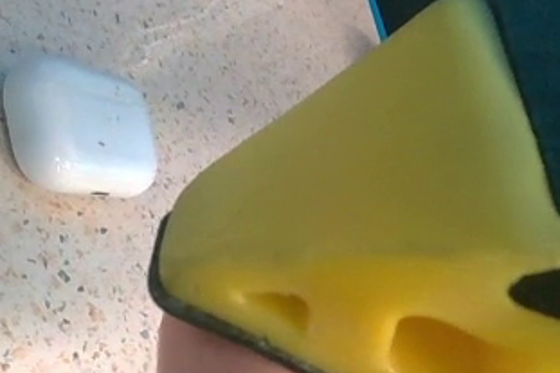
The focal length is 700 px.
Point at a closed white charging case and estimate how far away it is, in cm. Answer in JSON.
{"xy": [78, 127], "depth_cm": 21.8}
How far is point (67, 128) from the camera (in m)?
0.215
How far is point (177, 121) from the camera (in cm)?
31.2
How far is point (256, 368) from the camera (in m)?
0.064
